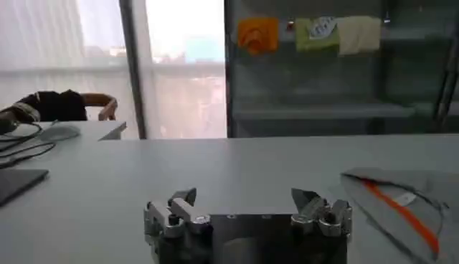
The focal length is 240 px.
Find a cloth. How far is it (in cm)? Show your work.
Pixel: (359, 29)
Edge pixels: (339, 36), (380, 33)
Size in the image = √((380 − 339)² + (36 − 33)²) = 41 px
True size ≈ 18.7 cm
Distance from the camera = focal length × true size ÷ size in the image = 240 × 18.7 ÷ 41 = 109.5 cm
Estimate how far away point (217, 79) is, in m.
1.70
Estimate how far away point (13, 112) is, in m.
1.31
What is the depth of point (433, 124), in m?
1.09
